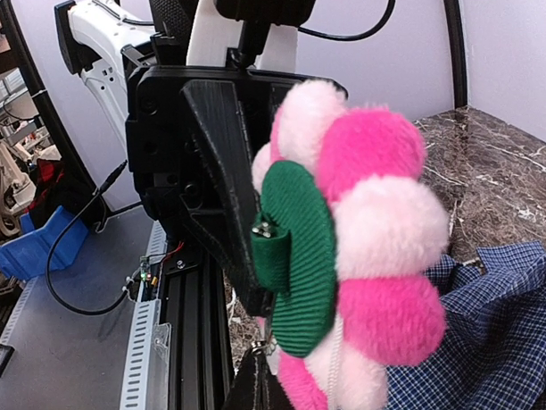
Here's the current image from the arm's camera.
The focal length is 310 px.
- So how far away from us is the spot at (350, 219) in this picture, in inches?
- about 1.6 inches
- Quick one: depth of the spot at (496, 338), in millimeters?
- about 187 millimeters
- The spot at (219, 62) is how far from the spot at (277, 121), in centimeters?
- about 8.1 centimeters
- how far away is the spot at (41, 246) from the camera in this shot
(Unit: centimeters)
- about 52.3 centimeters
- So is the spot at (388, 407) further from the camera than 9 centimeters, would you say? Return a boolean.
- true
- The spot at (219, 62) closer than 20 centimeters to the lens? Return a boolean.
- true
